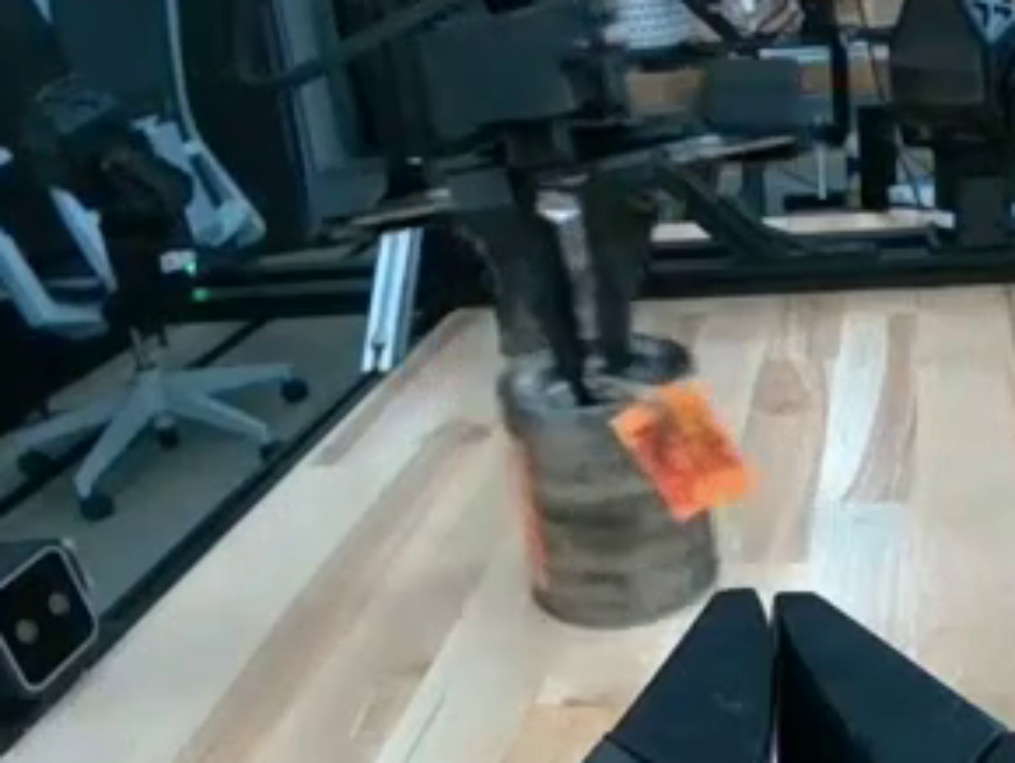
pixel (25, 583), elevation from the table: 4.8 centimetres
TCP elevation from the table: 18.2 centimetres
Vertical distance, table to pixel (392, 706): 0.0 centimetres
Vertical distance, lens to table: 24.9 centimetres
